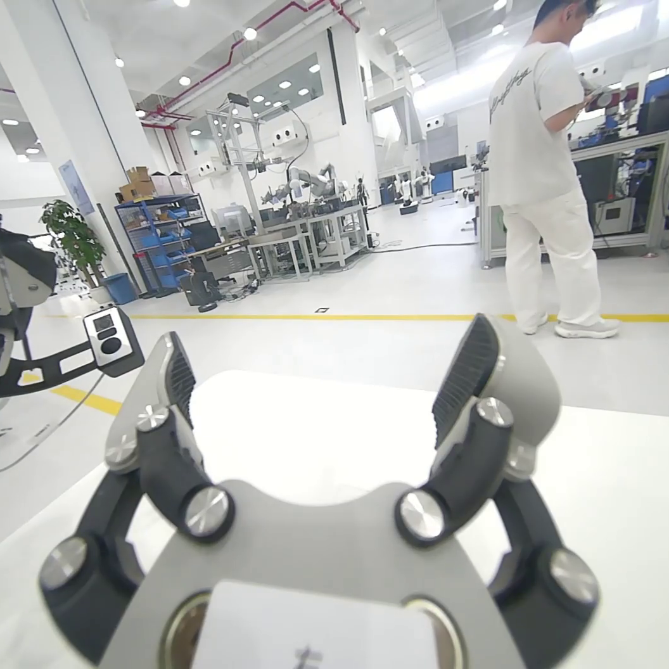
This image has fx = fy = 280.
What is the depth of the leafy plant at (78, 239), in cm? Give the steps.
Physical size ~ 51.1 cm
Opposite edges: (65, 250), (92, 230)
Size in the image = sqrt((92 - 65)**2 + (250 - 230)**2) = 34 px
Distance from the camera = focal length * physical size / size in the image = 280 * 51.1 / 34 = 420.8 cm
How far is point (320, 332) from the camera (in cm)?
241.2
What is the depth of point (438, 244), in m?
4.152
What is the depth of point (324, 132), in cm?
584.1
